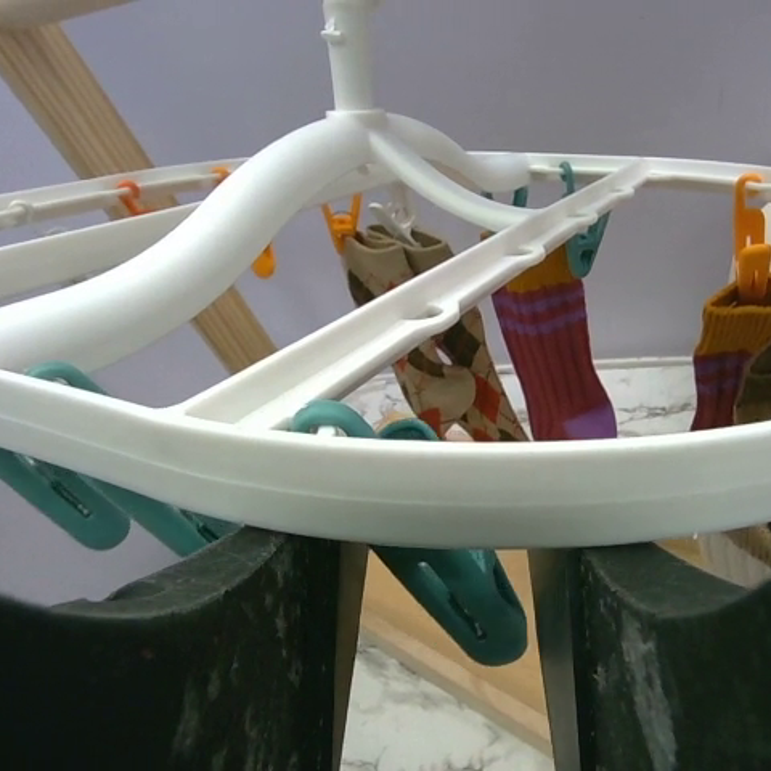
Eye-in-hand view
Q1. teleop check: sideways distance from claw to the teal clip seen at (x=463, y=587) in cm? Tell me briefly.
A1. Best guess: 0.5 cm to the right.

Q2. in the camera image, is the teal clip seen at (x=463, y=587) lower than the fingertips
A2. Yes.

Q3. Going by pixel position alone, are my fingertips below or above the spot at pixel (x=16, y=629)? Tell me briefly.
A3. In the picture, the fingertips are above the spot at pixel (x=16, y=629).

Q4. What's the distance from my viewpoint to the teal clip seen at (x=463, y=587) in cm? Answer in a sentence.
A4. It's about 11.4 cm away.

